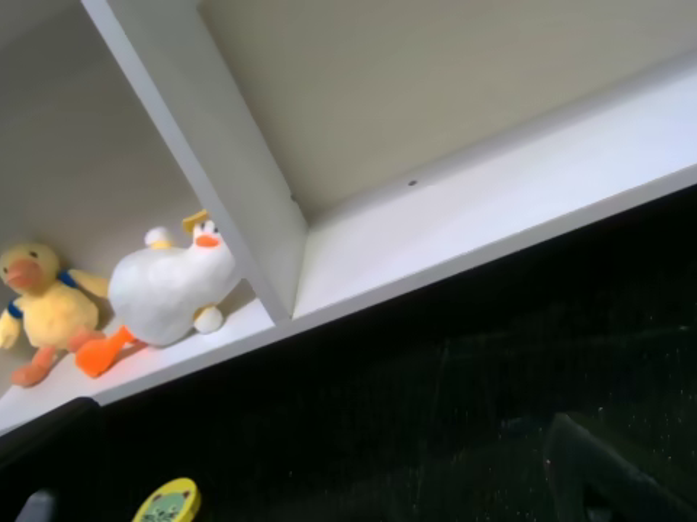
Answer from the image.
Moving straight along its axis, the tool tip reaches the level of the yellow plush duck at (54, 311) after 29.2 cm.
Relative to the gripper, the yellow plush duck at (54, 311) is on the left.
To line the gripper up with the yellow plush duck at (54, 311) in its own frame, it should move 26.5 cm to the left and 17.4 cm down.
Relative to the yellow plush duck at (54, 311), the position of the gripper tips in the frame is lower.
